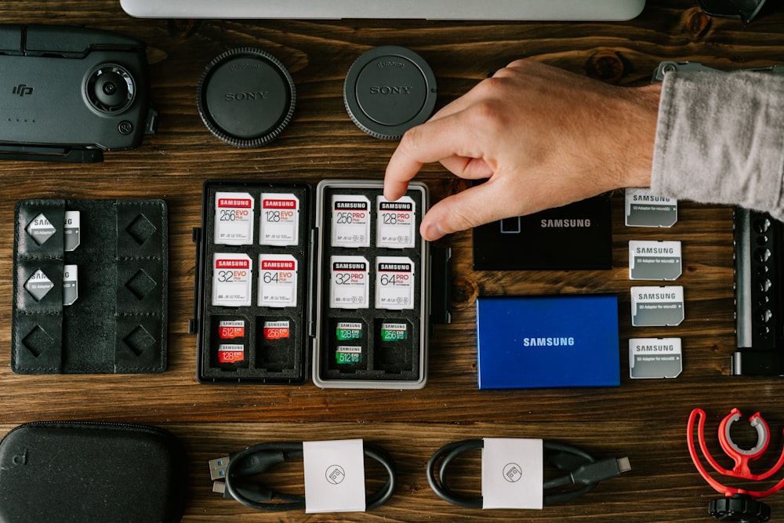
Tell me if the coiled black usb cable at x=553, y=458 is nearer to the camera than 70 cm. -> Yes
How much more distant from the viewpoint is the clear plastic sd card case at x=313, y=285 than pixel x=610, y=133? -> 7.0 cm
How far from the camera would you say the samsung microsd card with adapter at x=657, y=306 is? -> 51.5 cm
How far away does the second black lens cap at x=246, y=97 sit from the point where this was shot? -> 50.2 cm
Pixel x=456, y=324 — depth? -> 51.3 cm
